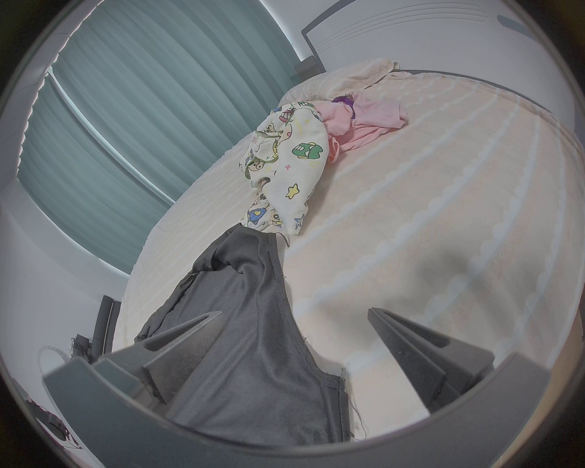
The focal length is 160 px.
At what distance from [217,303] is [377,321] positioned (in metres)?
0.24

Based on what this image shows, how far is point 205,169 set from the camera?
1.33 metres

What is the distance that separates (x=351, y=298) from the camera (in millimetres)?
148

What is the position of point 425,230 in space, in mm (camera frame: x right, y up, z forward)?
(145, 4, 139)

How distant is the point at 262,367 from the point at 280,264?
0.13m

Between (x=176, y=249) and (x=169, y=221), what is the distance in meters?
0.48

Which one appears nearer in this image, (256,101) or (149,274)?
(149,274)

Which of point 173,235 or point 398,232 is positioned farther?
point 173,235

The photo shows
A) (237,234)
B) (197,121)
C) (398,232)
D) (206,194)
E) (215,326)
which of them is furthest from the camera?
(197,121)

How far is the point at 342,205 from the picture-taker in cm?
21.8

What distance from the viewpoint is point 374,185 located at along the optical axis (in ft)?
0.68

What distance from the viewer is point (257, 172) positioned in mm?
319

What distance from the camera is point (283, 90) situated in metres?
1.12

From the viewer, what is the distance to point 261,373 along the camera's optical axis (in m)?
0.14

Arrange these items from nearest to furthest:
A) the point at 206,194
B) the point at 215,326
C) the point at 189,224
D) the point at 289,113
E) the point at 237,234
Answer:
the point at 215,326, the point at 237,234, the point at 289,113, the point at 189,224, the point at 206,194

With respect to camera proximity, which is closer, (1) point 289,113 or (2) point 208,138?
(1) point 289,113

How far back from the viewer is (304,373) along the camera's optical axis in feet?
0.39

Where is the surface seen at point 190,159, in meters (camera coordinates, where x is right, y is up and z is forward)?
(-0.937, 0.689, 1.226)

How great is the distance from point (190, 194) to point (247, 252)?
0.91 m

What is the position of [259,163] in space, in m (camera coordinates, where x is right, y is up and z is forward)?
(-0.070, 0.153, 0.319)

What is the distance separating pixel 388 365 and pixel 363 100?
0.53 metres

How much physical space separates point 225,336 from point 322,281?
0.16 meters

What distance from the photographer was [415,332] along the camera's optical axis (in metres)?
0.05
